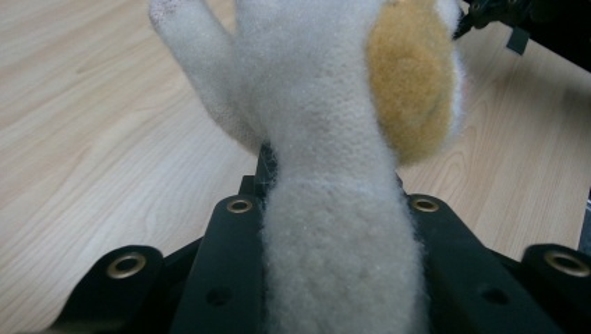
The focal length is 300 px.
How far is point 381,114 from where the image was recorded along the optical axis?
7.3 centimetres

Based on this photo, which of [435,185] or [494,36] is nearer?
[435,185]

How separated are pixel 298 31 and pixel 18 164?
23.7cm

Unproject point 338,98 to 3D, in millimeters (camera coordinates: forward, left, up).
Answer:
(71, -10, 16)

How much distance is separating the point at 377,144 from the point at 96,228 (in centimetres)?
20.4

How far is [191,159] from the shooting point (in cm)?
23.2

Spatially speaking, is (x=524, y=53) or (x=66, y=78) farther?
(x=524, y=53)

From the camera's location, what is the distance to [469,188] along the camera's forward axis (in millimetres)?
258

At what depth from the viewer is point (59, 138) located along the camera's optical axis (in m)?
0.223

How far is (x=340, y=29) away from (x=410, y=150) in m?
0.035

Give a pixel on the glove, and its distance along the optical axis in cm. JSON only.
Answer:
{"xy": [328, 105], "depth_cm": 7.1}

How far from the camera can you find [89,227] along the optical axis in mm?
199

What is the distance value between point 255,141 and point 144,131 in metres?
0.169

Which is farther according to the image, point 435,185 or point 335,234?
point 435,185

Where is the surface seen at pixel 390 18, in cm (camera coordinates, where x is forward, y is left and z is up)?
(7.1, -2.2, 3.5)

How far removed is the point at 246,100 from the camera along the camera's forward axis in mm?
99

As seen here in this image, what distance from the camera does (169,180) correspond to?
8.73 inches

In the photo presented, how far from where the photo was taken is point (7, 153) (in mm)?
213
